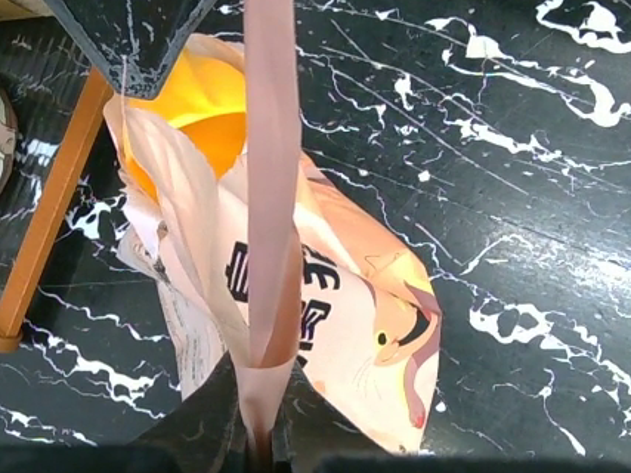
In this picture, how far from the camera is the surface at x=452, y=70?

The camera sees the surface at x=452, y=70 at a depth of 354 mm.

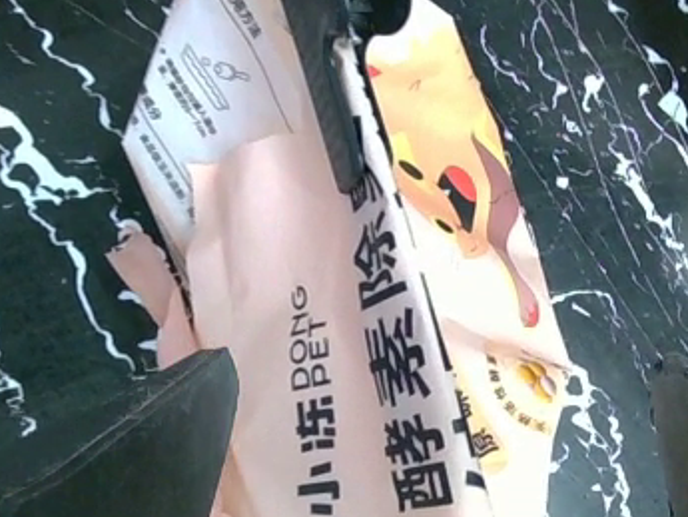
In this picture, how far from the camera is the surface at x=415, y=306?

The camera sees the surface at x=415, y=306 at a depth of 194 mm.

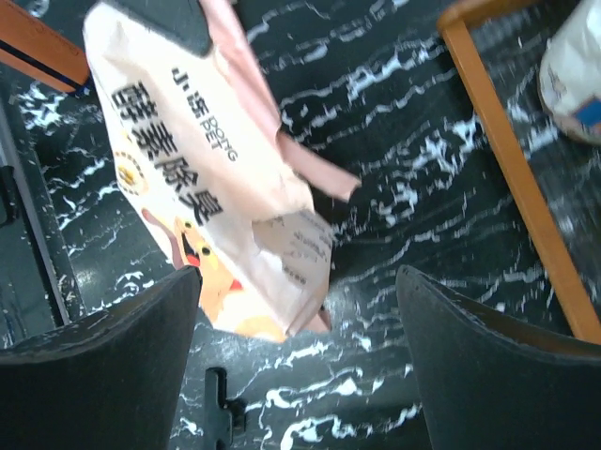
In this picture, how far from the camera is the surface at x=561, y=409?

The camera sees the surface at x=561, y=409 at a depth of 58 mm.

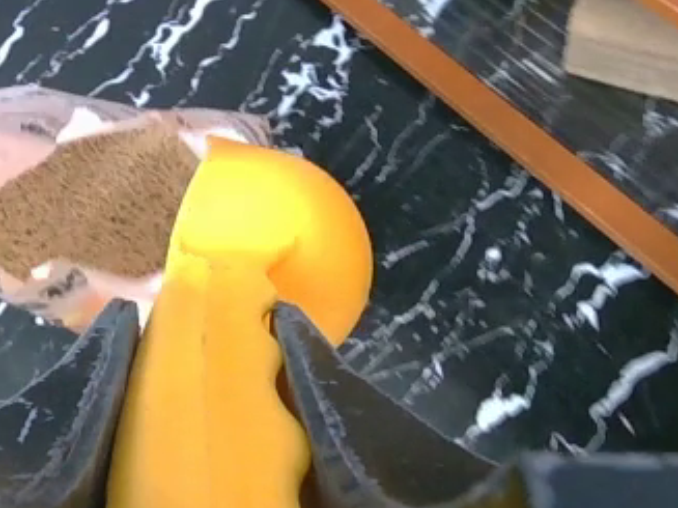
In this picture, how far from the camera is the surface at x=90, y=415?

The camera sees the surface at x=90, y=415 at a depth of 91 mm.

